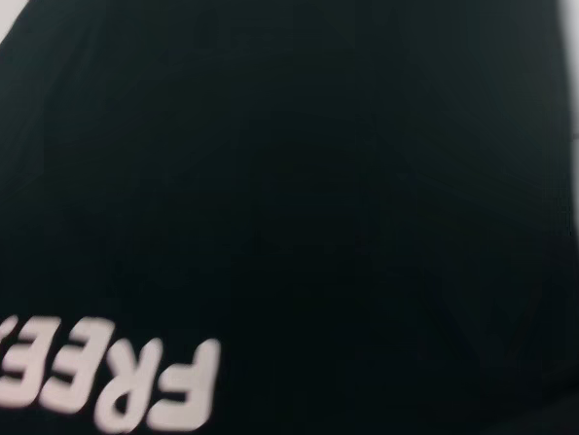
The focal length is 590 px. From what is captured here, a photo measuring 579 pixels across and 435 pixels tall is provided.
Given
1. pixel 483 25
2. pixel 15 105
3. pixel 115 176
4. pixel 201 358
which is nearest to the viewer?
pixel 201 358

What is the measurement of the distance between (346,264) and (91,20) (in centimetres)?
40.3

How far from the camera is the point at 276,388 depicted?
294 mm

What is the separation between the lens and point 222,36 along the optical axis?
0.481 metres

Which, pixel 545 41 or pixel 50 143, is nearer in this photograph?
pixel 545 41

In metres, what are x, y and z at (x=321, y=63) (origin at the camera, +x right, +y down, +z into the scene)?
(0.023, -0.109, 0.417)

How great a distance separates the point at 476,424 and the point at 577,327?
0.061 meters

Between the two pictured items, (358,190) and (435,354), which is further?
(358,190)

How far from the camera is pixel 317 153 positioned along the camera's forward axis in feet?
1.221

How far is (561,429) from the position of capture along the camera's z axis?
0.237 metres

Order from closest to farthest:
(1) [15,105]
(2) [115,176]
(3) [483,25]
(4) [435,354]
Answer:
(4) [435,354], (3) [483,25], (2) [115,176], (1) [15,105]

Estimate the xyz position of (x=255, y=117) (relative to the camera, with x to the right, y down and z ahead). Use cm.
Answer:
(-2.4, -7.0, 41.3)

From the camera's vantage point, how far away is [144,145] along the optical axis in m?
0.445

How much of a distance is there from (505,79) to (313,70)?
5.18 inches

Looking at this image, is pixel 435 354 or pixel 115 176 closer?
pixel 435 354

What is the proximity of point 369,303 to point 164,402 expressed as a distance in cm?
12.0

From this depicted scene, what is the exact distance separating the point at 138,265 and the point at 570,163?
258 millimetres

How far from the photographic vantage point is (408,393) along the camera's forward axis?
26.8cm

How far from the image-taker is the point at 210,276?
35.0cm

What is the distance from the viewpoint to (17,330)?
38.5 centimetres

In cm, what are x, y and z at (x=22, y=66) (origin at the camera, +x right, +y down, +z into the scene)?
(-25.7, -14.6, 57.9)

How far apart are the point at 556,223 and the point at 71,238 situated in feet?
1.017

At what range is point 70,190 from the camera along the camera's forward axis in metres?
0.447
